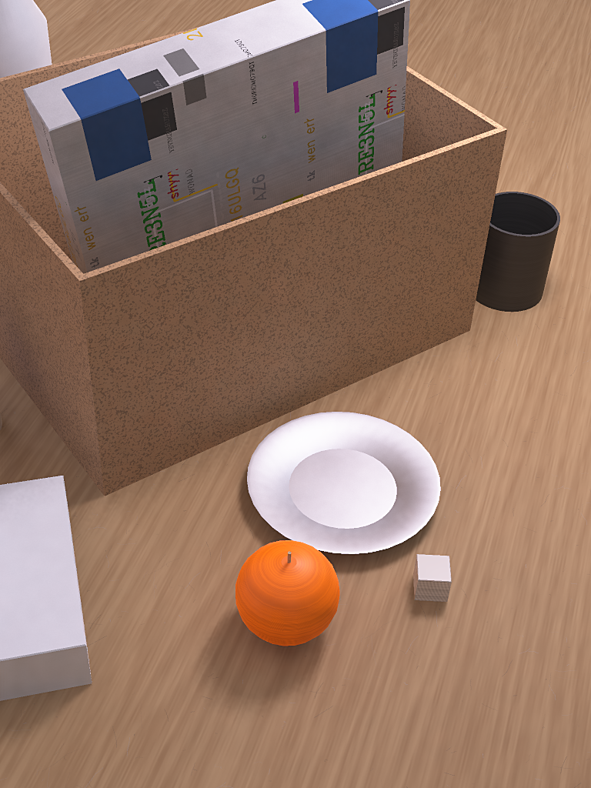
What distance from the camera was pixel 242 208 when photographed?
91.6 cm

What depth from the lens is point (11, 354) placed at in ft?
3.28

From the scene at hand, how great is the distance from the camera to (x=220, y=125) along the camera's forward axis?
840mm

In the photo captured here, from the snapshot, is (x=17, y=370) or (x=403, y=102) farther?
(x=17, y=370)

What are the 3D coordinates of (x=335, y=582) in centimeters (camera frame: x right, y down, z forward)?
(2.8, 13.5, 80.0)

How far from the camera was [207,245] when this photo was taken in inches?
32.42

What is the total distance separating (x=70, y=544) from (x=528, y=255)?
52.4 centimetres

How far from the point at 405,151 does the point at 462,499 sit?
34.8 centimetres

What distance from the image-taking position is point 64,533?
2.722 feet

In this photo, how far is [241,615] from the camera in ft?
2.63

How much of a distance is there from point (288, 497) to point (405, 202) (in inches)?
10.29

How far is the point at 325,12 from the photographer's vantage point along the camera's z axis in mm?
835

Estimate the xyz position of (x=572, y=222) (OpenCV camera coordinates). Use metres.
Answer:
(0.307, -0.191, 1.246)

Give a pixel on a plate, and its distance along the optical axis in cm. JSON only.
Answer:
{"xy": [343, 482], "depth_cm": 93.7}

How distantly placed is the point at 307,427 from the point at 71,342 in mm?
231

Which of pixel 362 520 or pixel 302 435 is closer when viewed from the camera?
pixel 362 520

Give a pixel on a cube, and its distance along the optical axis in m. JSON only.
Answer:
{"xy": [432, 578], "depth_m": 0.840}

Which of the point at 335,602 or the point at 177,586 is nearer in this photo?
the point at 335,602

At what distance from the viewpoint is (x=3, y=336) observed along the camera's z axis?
3.289ft
